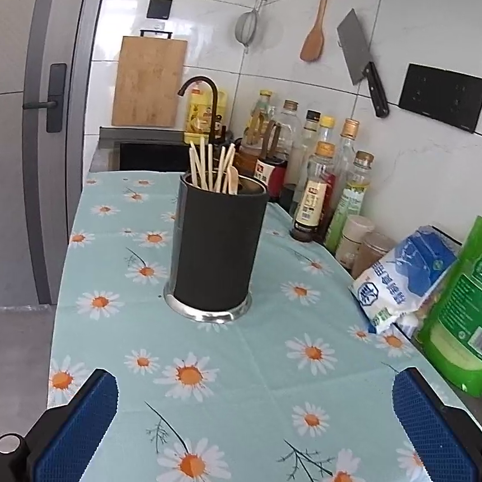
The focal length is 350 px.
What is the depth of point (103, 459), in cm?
24.1
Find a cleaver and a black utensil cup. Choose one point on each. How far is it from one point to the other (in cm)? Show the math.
Cleaver: pixel (354, 42), depth ≈ 60.0 cm
Black utensil cup: pixel (216, 227), depth ≈ 36.7 cm
Gap in the image plane ≈ 51.6 cm
Depth gap = 60.0 − 36.7 = 23.3 cm
Distance = √(gap in the image plane² + depth gap²) = √(51.6² + 23.3²) = 56.6 cm
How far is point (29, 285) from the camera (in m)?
1.422
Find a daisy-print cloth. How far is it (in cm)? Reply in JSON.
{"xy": [254, 451], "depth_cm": 28.3}
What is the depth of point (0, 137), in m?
1.017
